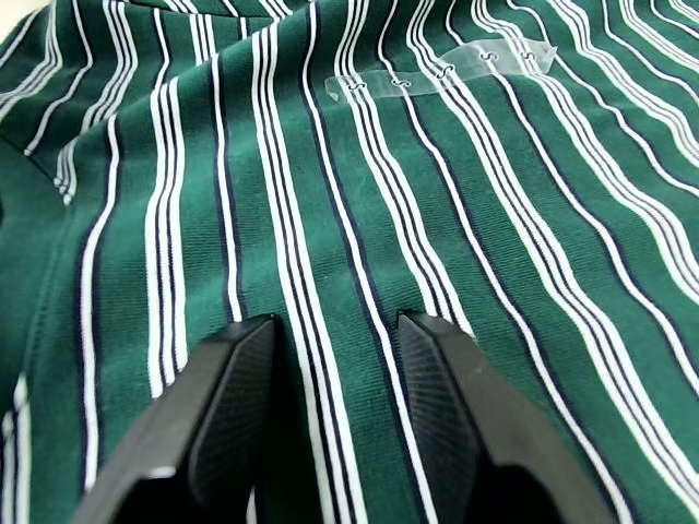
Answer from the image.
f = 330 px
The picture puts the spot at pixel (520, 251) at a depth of 12 cm.
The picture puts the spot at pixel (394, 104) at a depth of 14 cm.
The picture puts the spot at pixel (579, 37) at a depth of 16 cm.
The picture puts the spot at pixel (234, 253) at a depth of 11 cm.
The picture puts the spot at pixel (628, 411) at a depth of 9 cm.
